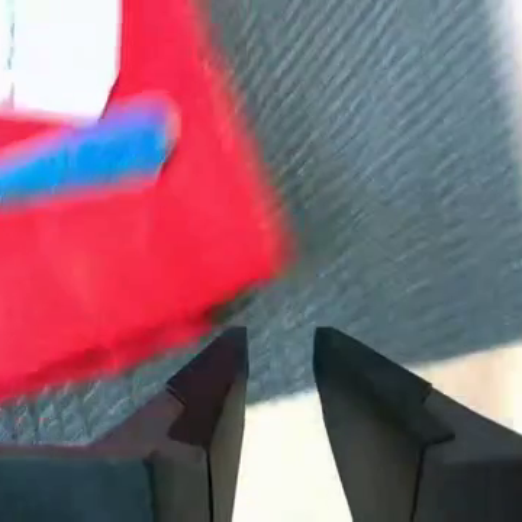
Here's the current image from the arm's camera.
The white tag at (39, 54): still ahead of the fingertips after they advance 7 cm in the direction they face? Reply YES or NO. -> NO
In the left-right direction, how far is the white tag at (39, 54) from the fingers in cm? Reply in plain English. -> The side offset from the fingertips to the white tag at (39, 54) works out to 6.6 cm to the left.
